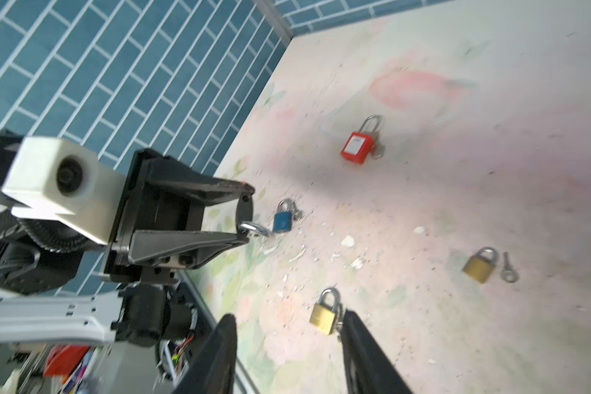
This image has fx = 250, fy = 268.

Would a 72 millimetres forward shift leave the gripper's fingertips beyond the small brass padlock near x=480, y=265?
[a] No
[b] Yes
[a]

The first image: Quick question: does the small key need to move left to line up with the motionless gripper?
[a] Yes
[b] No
[a]

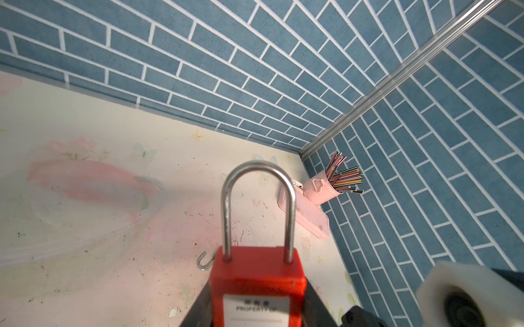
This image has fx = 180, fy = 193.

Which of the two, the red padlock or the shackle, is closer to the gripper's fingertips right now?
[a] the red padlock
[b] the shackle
[a]

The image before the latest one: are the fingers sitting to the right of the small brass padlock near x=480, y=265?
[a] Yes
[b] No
[b]

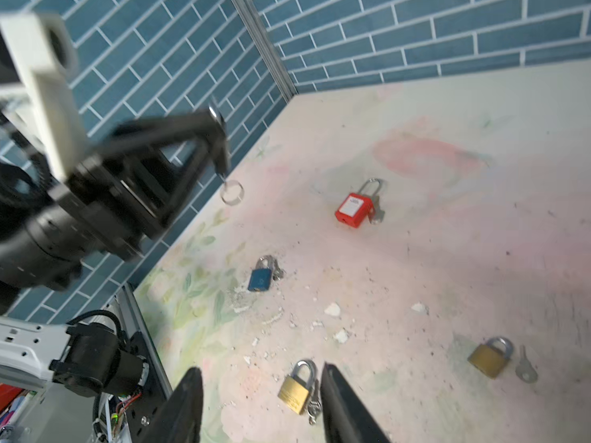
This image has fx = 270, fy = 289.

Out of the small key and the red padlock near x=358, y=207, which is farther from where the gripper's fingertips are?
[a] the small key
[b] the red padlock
[b]

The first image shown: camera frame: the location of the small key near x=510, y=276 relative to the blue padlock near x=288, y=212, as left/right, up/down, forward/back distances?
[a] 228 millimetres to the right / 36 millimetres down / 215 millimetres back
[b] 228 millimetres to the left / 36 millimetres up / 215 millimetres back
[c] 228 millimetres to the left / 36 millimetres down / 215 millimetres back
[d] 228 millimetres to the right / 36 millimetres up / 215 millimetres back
[a]

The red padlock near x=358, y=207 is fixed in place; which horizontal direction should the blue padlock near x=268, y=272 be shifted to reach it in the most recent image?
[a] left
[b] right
[b]

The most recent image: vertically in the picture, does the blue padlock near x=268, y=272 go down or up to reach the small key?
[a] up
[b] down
[b]

